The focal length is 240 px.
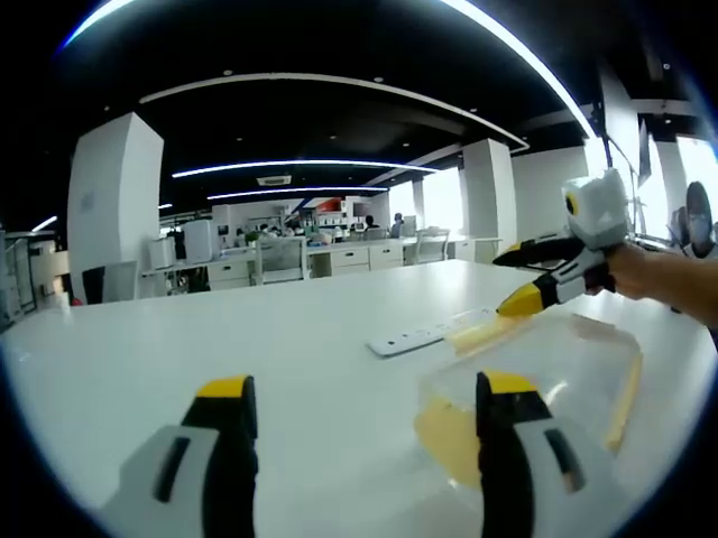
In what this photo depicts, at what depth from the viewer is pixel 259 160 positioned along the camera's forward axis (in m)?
4.488

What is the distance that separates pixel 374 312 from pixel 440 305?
148 mm

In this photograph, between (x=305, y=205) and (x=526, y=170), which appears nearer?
(x=526, y=170)

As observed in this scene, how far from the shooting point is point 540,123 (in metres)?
2.785

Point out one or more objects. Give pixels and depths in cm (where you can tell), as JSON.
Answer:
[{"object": "clear storage box", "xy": [550, 370]}, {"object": "white table", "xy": [281, 325], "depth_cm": 43.6}, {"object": "white power strip", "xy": [421, 334], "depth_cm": 36.2}]

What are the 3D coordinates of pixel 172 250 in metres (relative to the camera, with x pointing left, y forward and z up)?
(1.951, 1.839, 0.185)

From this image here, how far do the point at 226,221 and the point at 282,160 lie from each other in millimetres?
2294

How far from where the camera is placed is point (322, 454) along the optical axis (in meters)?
0.149

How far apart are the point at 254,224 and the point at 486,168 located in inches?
222.38

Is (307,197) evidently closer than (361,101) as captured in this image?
No

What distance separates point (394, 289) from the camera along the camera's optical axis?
0.656 meters

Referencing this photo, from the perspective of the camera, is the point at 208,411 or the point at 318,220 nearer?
the point at 208,411

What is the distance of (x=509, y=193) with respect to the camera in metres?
3.958

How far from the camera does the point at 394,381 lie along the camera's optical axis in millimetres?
253

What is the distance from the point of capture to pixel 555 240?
0.217 m

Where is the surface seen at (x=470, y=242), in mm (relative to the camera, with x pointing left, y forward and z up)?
(-1479, 3000, 355)

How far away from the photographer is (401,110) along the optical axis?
3.122 m

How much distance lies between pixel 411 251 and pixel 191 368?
2855 mm
